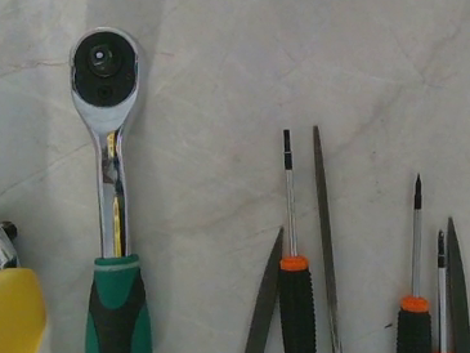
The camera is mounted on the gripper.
Sliding the green-handled ratchet located at column 110, row 182 over to the screwdrivers located at column 296, row 311 would move it in the image in this vertical direction: down.
The photo shows the green-handled ratchet located at column 110, row 182, relative to the screwdrivers located at column 296, row 311, on the left.
